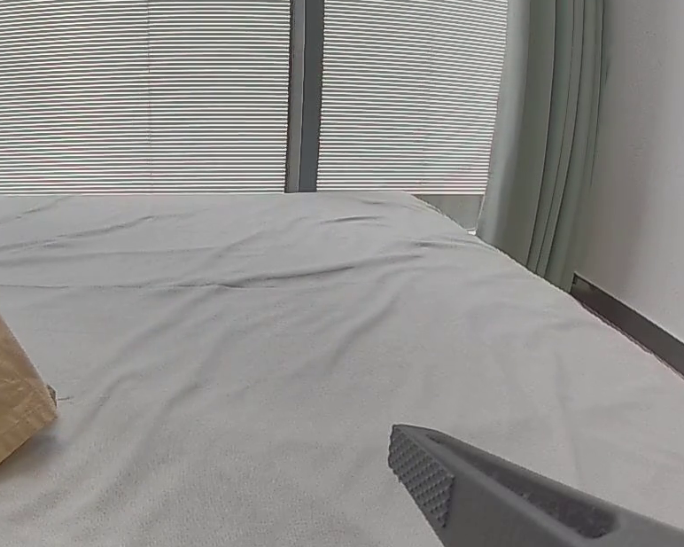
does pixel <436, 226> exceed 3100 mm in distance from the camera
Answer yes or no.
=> no
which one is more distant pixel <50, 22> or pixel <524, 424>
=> It would be pixel <50, 22>.
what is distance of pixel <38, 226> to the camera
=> Pixel <38, 226> sits about 966 mm away.
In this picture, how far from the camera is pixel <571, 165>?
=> 1701 mm.
